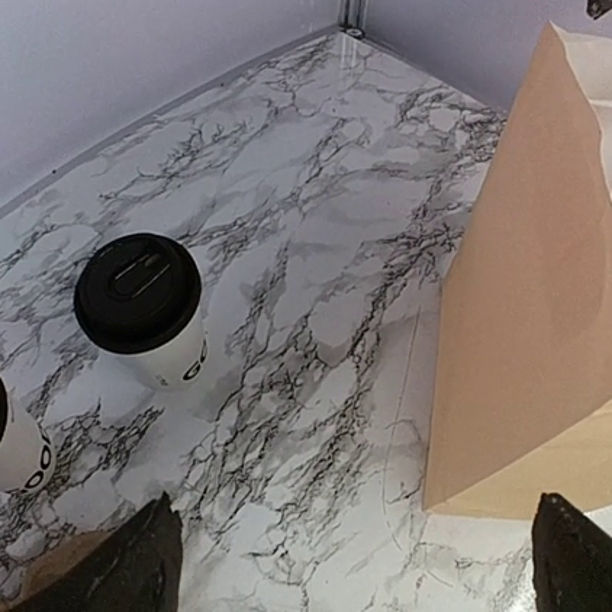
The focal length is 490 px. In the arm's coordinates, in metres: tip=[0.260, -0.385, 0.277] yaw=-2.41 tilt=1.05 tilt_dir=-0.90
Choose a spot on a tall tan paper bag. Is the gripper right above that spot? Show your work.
Tall tan paper bag: at (595, 398)
Spot straight below the gripper: (321, 563)
Gap right in the picture ≈ 0.081 m
Gap up in the picture ≈ 0.038 m
Picture right, in the arm's axes = (cos(yaw), sin(yaw)) = (cos(-2.41), sin(-2.41)) = (-0.744, -0.668)
Picture up, in the arm's axes = (-sin(yaw), cos(yaw)) = (0.668, -0.744)
Move = gap right × picture right + gap up × picture up = 0.081 × (-0.744, -0.668) + 0.038 × (0.668, -0.744) = (-0.035, -0.082) m
Goal = tip + move = (0.260, -0.385) + (-0.035, -0.082) = (0.225, -0.467) m
Distance to move = √((-0.035)² + (-0.082)²) = 0.089 m
Lined up (within 0.02 m)? 0.089 ≥ 0.02, so no
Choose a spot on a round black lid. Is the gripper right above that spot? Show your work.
Round black lid: at (137, 292)
Spot straight below the gripper: (321, 563)
Gap right in the picture ≈ -0.123 m
Gap up in the picture ≈ 0.148 m
Picture right, in the arm's axes = (cos(yaw), sin(yaw)) = (cos(-2.41), sin(-2.41)) = (-0.744, -0.668)
Picture up, in the arm's axes = (-sin(yaw), cos(yaw)) = (0.668, -0.744)
Move = gap right × picture right + gap up × picture up = -0.123 × (-0.744, -0.668) + 0.148 × (0.668, -0.744) = (0.190, -0.028) m
Goal = tip + move = (0.260, -0.385) + (0.190, -0.028) = (0.450, -0.413) m
Distance to move = √(0.190² + (-0.028)²) = 0.192 m
Lined up (within 0.02 m)? 0.192 ≥ 0.02, so no
